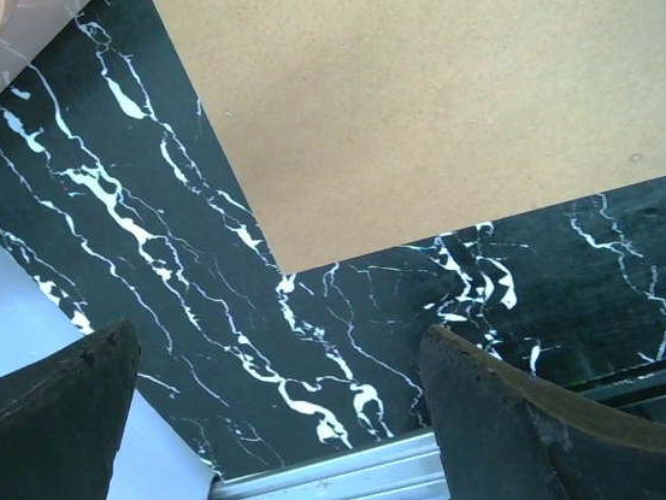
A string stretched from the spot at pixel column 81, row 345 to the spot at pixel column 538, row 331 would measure 27 cm.
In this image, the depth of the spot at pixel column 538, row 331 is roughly 31 cm.
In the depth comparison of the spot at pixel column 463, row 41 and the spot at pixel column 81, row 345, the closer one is the spot at pixel column 81, row 345.
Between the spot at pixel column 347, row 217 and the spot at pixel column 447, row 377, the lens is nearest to the spot at pixel column 447, row 377.
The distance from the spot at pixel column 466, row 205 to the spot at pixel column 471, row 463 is 19 cm.
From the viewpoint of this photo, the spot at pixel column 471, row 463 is 11 cm away.
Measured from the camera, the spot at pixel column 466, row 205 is 28 cm away.
